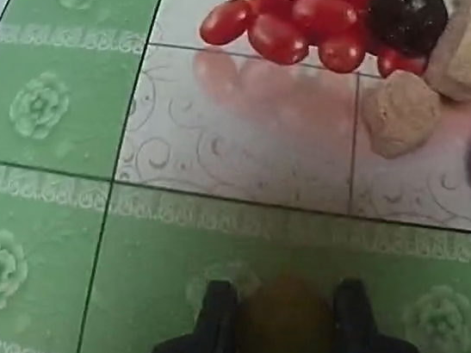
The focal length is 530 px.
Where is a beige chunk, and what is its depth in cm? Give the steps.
Pixel: (402, 108)
Edge pixels: (368, 137), (432, 89)
Apparent size = √((432 - 368)² + (137 - 89)²) = 80 px
True size ≈ 2.3 cm
Depth = focal length × true size / apparent size = 530 × 2.3 / 80 = 15.2 cm
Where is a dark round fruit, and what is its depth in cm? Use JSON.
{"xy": [407, 15], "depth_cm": 15.4}
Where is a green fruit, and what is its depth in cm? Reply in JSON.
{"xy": [282, 326], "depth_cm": 13.1}
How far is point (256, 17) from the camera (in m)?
0.169
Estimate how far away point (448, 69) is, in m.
0.137
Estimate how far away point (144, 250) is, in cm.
13.9
